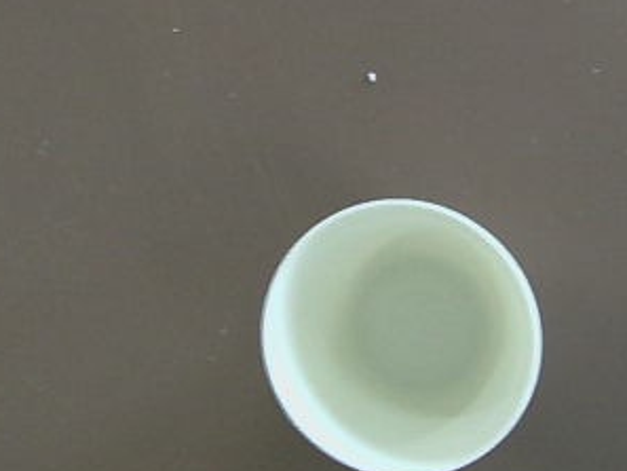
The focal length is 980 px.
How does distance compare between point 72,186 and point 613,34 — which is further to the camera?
point 72,186

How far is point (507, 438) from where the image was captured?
34.5cm

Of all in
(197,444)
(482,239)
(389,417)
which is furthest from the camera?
(197,444)

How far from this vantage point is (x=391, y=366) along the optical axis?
0.352 m

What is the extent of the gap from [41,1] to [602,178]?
223 mm

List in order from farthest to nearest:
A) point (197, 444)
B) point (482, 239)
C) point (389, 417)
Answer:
1. point (197, 444)
2. point (389, 417)
3. point (482, 239)

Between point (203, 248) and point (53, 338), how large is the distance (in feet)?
0.212

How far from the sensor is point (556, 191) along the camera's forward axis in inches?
13.64

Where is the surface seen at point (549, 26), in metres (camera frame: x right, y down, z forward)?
(0.086, -0.076, 0.350)

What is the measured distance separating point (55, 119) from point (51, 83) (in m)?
0.014

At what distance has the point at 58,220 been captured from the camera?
378 mm

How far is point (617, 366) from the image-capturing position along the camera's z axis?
340 millimetres

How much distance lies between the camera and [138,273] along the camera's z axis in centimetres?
37.2

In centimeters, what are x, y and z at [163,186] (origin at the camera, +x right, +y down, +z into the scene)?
(-5.5, -1.8, 37.2)

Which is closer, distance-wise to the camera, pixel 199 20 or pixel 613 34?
pixel 613 34

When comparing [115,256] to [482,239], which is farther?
[115,256]

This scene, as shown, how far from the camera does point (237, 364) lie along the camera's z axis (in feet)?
1.194

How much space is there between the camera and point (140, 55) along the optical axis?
14.82 inches

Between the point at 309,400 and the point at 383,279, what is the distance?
7.1 centimetres

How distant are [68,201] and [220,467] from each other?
0.113 m

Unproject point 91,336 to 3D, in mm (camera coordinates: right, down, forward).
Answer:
(-81, 37, 374)

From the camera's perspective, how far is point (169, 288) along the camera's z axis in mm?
370

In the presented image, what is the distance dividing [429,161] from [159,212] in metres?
0.102
